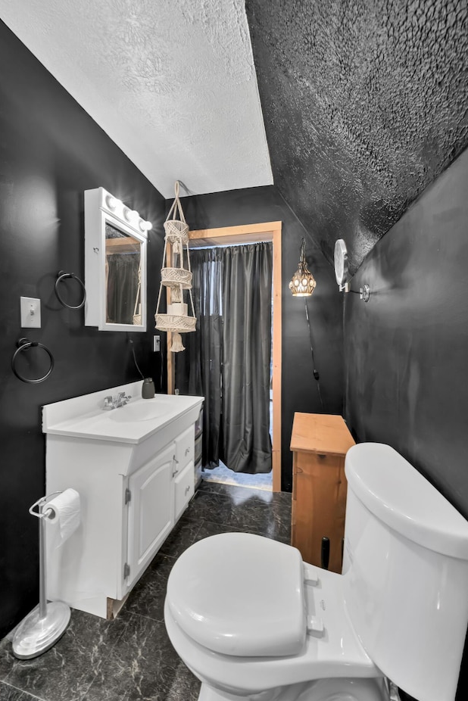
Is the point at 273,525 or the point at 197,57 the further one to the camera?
the point at 273,525

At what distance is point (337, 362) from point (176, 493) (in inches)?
58.1

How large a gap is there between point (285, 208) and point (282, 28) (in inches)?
51.5

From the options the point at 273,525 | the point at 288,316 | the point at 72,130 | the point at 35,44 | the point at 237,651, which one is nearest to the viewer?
the point at 237,651

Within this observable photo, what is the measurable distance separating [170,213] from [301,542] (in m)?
2.49

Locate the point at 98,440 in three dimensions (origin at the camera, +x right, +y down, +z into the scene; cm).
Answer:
(-60, 40, 117)

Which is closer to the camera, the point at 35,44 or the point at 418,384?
the point at 418,384

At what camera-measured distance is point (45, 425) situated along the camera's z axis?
124 centimetres

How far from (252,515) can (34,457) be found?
1415 millimetres

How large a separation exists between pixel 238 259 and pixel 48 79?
1.51m

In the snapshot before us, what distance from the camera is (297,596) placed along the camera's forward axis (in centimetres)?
77

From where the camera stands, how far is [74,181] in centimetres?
142

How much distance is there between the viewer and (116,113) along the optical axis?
1486mm

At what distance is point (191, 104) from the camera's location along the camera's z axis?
4.69 ft

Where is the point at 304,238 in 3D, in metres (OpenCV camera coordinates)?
(0.55, -0.88, 2.09)

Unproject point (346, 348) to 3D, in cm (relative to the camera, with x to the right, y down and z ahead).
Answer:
(82, -1, 193)

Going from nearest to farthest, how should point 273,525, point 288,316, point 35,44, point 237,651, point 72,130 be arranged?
point 237,651
point 35,44
point 72,130
point 273,525
point 288,316

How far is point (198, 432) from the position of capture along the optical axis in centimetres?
212

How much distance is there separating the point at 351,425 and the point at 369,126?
1491 mm

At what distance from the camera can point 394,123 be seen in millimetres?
690

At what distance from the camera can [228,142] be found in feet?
5.58

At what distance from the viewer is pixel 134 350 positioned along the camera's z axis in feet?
6.46

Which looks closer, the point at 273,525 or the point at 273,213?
the point at 273,525
